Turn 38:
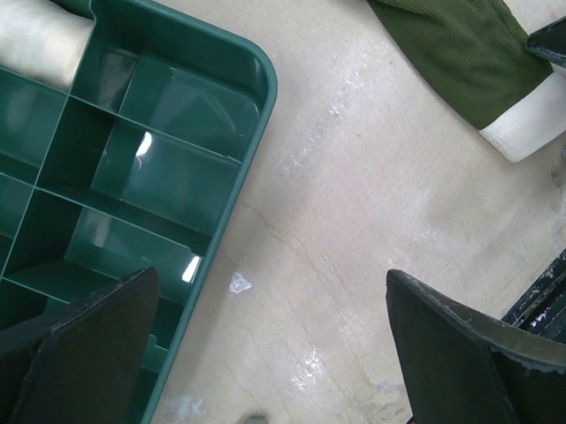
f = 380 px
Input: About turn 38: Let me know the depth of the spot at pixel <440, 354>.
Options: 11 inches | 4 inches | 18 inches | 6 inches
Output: 4 inches
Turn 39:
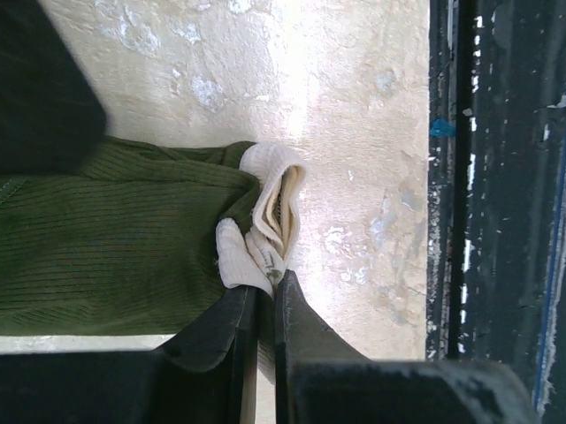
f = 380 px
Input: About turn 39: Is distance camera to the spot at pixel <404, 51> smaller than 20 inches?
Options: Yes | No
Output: Yes
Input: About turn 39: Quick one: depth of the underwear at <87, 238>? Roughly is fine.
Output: 5 inches
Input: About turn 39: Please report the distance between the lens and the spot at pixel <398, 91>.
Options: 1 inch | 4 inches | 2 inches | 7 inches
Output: 7 inches
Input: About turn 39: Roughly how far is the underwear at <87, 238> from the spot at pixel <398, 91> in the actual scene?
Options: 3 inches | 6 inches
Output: 6 inches
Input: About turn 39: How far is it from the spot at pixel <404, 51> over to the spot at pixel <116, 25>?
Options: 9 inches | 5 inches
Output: 5 inches
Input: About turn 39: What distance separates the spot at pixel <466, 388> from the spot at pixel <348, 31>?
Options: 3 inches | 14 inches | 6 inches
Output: 6 inches
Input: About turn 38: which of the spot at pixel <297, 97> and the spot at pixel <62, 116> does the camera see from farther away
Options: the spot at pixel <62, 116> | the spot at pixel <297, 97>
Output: the spot at pixel <297, 97>
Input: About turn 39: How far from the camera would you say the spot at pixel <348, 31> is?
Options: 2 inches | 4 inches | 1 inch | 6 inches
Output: 6 inches
